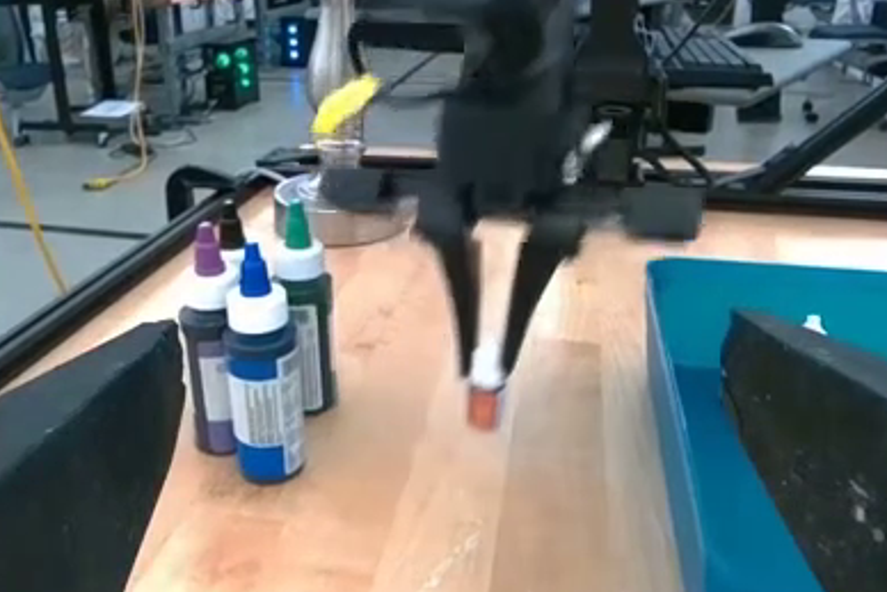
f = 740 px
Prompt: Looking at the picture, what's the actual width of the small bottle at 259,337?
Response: The breadth of the small bottle at 259,337 is about 1.2 inches.

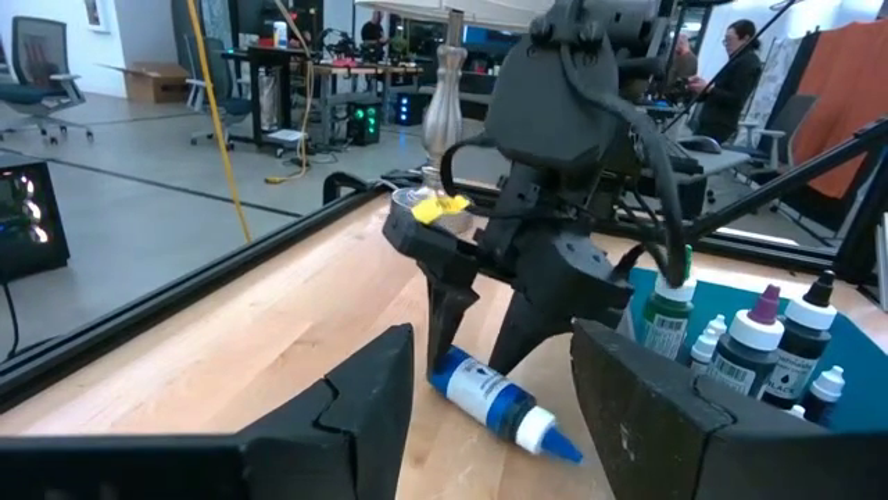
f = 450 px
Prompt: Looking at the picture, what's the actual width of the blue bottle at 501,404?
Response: The breadth of the blue bottle at 501,404 is about 1.3 inches.

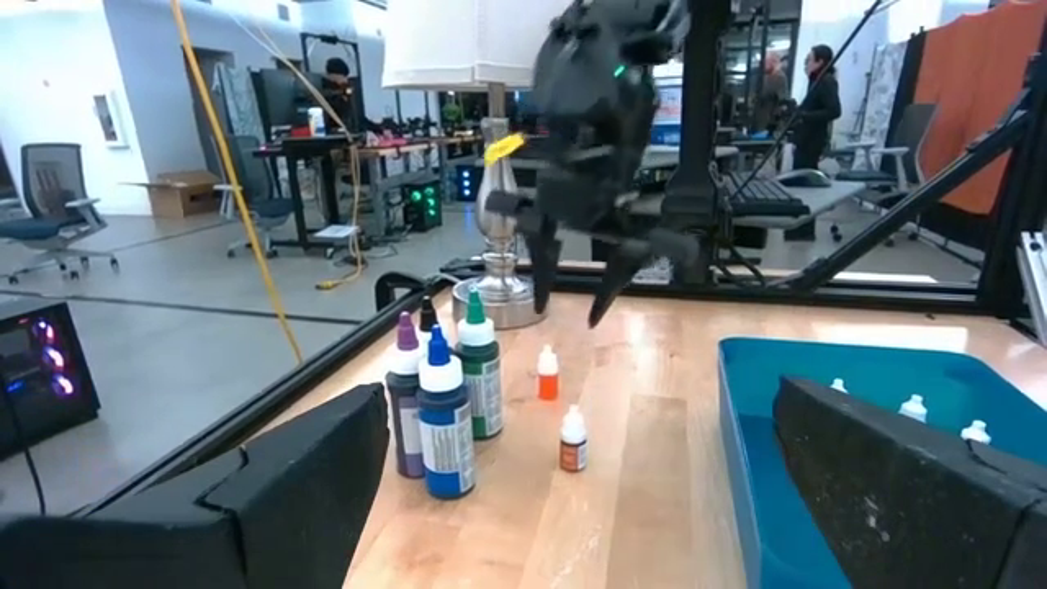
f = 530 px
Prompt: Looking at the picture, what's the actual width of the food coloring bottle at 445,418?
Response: The breadth of the food coloring bottle at 445,418 is about 1.3 inches.

